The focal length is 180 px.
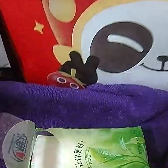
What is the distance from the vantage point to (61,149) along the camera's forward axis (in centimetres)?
10.0

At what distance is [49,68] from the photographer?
0.458 feet

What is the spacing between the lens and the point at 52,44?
0.123m

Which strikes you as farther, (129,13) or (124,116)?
(124,116)

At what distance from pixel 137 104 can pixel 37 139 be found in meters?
0.071

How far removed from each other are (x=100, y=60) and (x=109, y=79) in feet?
0.054

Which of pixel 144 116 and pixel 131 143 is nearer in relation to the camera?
pixel 131 143

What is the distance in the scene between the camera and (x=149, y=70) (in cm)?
11.7

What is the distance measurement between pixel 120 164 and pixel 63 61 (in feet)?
0.259

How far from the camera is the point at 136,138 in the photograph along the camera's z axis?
0.338ft

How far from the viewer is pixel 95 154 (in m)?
0.096

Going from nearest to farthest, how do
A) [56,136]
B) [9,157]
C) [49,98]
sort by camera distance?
[9,157]
[56,136]
[49,98]

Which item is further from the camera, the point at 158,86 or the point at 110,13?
the point at 158,86

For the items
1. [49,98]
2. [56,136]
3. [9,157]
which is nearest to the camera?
[9,157]

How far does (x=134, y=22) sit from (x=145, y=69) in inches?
1.34

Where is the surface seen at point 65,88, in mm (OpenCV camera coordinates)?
(-13, 3, 136)

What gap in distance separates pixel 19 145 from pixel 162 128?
0.307ft

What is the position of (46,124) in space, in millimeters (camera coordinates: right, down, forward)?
(-31, 32, 143)

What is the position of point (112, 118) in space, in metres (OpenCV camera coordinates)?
(0.020, 0.024, 0.128)

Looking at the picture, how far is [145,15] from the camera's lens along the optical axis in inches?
3.68

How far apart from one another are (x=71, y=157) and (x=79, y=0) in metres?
0.088

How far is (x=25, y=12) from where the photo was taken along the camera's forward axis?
109mm

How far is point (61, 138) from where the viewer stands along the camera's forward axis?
106 millimetres
